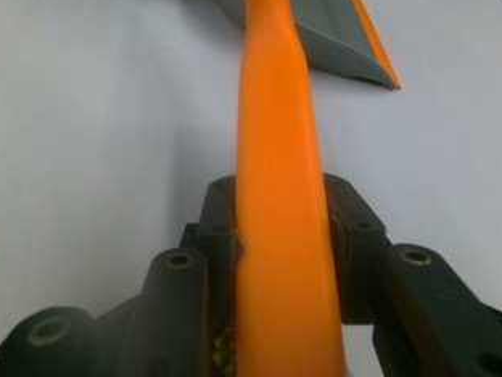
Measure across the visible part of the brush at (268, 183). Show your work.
Actual size ≈ 2.2 cm
Edges: (235, 184), (323, 183)
Size in pixels = √((323 − 235)² + (184 − 183)²) = 88 px
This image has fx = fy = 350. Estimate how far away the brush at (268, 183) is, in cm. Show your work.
Distance from the camera = focal length × actual size / size in pixels = 350 × 2.2 / 88 = 8.8 cm
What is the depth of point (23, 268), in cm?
12.2
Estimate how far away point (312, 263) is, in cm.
7.5
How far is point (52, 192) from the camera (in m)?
0.141
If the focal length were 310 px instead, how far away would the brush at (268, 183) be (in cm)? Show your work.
Distance from the camera = focal length × actual size / size in pixels = 310 × 2.2 / 88 = 7.8 cm
